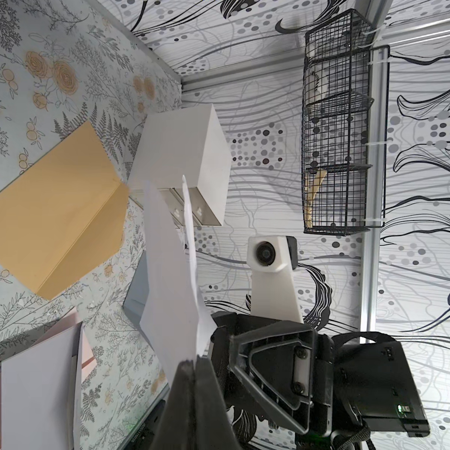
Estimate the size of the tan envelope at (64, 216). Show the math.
True span ≈ 21.6 cm
Opposite edges: (4, 267), (116, 174)
Apparent span = √((116 − 4)² + (267 − 174)²) = 146 px
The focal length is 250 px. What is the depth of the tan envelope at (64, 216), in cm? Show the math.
Distance = focal length × true span / apparent span = 250 × 21.6 / 146 = 37.0 cm
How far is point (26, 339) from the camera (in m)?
0.31
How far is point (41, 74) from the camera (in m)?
0.32
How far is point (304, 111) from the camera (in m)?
0.51
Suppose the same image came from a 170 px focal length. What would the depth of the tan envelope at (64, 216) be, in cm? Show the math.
Distance = focal length × true span / apparent span = 170 × 21.6 / 146 = 25.2 cm
